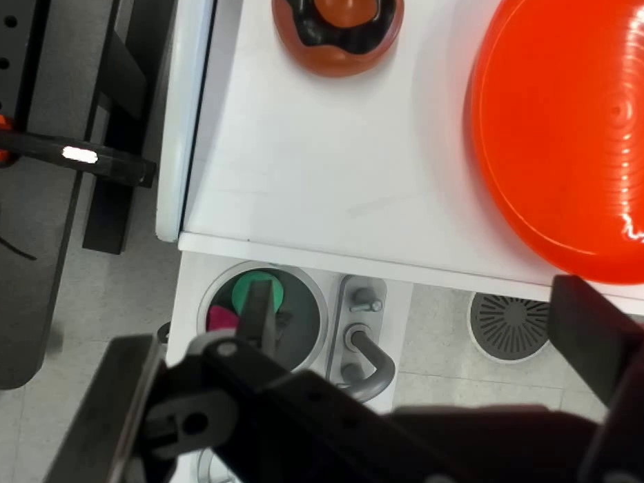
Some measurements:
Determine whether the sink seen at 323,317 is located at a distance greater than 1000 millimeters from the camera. No
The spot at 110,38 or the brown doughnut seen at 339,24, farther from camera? The spot at 110,38, by depth.
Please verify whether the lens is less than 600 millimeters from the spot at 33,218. Yes
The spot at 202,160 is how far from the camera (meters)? Roughly 0.243 meters.
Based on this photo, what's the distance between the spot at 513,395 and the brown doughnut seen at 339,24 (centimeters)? Roughly 119.3 centimeters.
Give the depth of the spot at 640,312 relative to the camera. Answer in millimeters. Maybe 297 millimeters.
